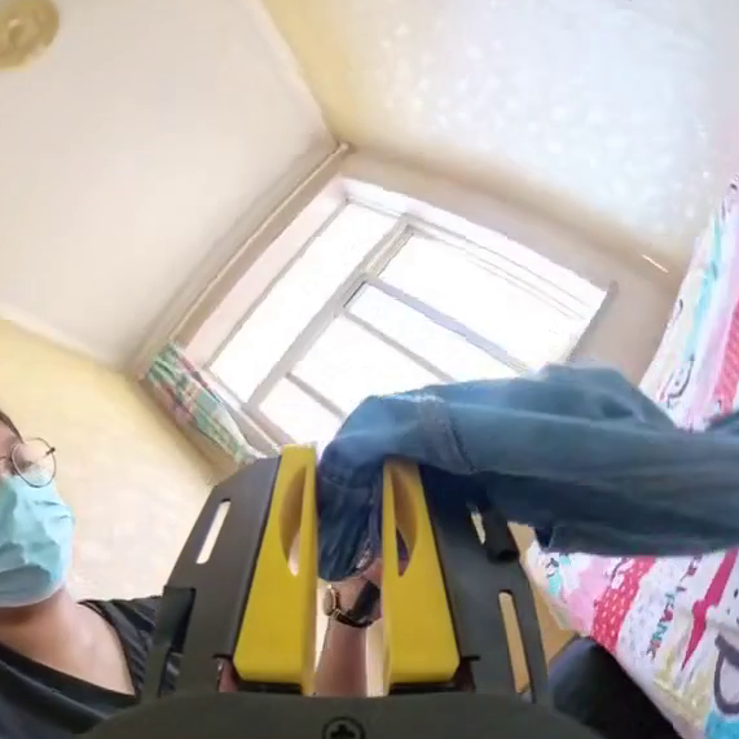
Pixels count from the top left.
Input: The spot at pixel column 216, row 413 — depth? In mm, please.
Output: 1825 mm
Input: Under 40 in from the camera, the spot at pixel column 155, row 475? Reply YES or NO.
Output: NO
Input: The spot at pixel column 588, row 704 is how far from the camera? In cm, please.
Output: 26.5 cm
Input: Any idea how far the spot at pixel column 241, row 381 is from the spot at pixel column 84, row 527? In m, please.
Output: 1.590 m
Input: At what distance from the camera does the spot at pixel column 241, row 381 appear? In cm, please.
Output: 231.9 cm
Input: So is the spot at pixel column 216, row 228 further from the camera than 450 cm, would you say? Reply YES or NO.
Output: NO
